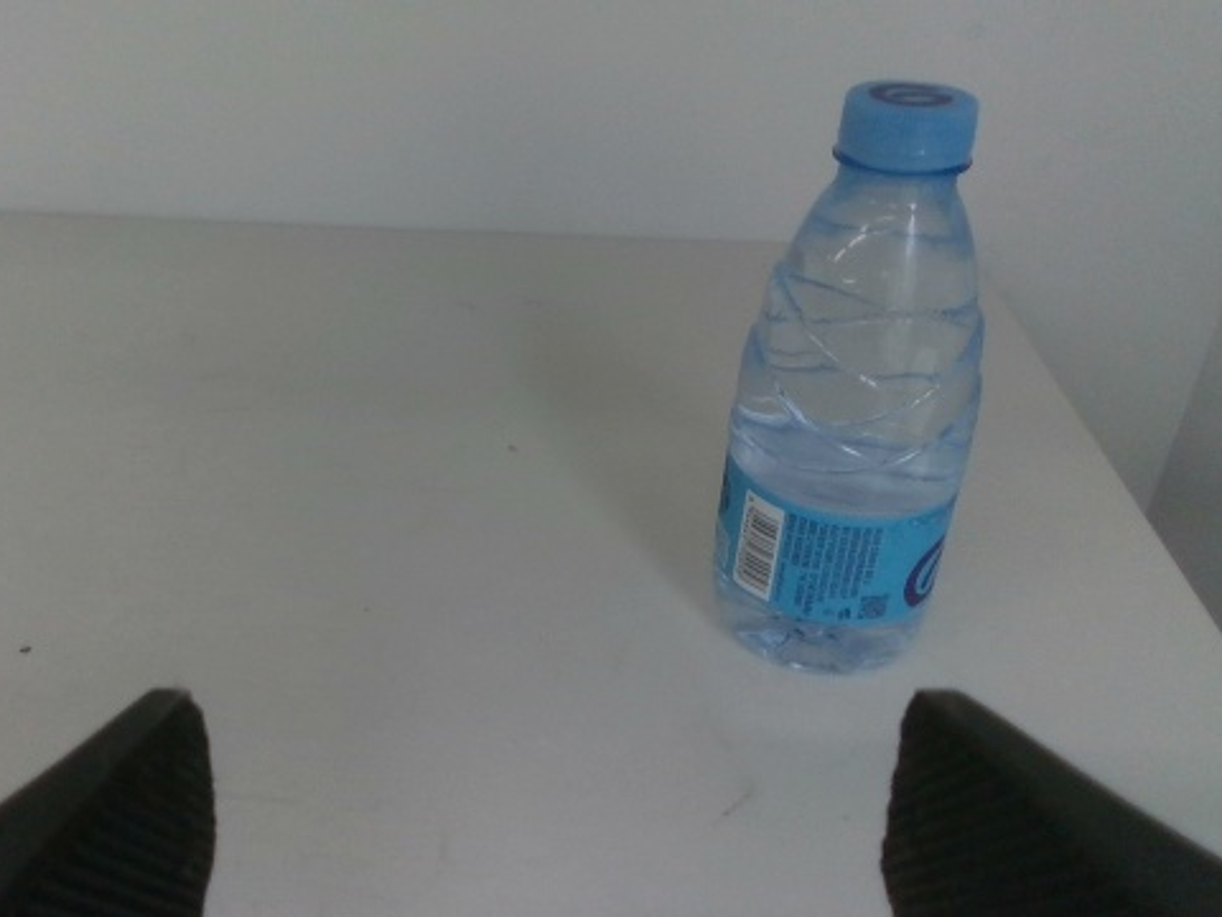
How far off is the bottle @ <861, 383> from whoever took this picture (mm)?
295

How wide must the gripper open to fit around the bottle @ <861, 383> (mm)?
61

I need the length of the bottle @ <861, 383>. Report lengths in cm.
16.3

